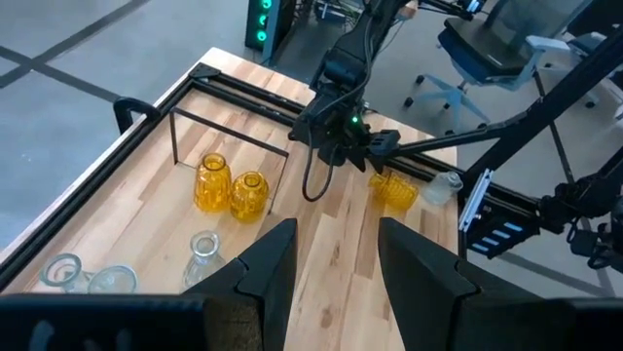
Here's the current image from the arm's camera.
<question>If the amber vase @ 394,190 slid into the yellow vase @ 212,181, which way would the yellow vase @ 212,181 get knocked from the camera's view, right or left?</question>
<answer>Left.</answer>
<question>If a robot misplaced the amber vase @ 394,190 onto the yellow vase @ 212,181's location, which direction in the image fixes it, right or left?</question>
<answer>Right.</answer>
